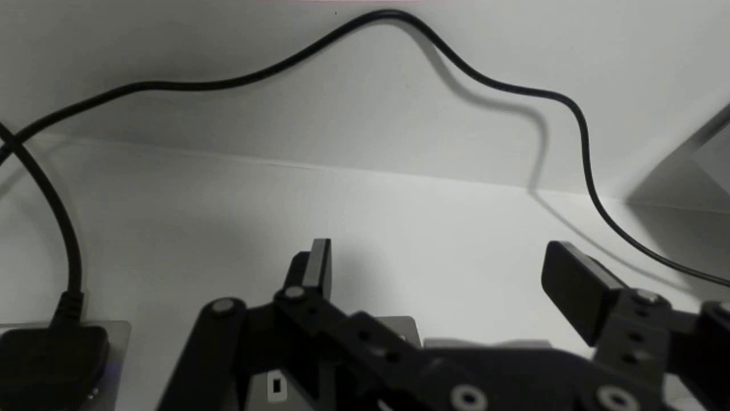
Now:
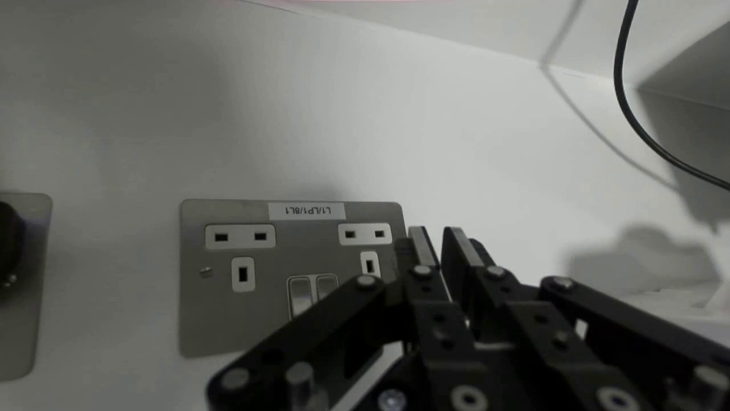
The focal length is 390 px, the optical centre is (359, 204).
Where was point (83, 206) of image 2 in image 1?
[153, 329]
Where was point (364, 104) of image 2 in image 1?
[376, 234]
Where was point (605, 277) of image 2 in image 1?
hidden
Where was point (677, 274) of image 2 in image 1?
hidden
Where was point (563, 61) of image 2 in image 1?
[547, 186]
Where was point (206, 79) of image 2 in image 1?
[250, 224]
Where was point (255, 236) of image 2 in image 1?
hidden
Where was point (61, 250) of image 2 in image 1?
[134, 367]
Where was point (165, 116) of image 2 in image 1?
[219, 255]
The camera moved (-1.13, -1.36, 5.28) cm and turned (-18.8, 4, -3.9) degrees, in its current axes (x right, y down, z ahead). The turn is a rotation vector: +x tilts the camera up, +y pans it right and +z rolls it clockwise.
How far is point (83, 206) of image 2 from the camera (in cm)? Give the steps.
In image 1: (153, 329)
Lens distortion: small
With the camera's turn undone = (153, 329) rotated by (18.8, -4, 3.9) degrees = (123, 184)
Disparity in x = 123 - 83 = 40 px
Pixels from centre = 123 - 359 = -236 px
Depth = (focal length * move right - pixels from centre * move ahead) / disparity = (390 * (-1.13) - (-236) * 5.28) / 40 = (-440.7 - (-1246.08)) / 40 = 805.38 / 40 = 20.1 cm
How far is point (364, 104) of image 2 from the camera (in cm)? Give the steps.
In image 1: (376, 234)
Lens distortion: small
With the camera's turn undone = (376, 234) rotated by (18.8, -4, 3.9) degrees = (351, 104)
Disparity in x = 351 - 364 = -13 px
Pixels from centre = 351 - 359 = -8 px
Depth = (focal length * move right - pixels from centre * move ahead) / disparity = (390 * (-1.13) - (-8) * 5.28) / (-13) = (-440.7 - (-42.24)) / (-13) = -398.46 / (-13) = 30.7 cm
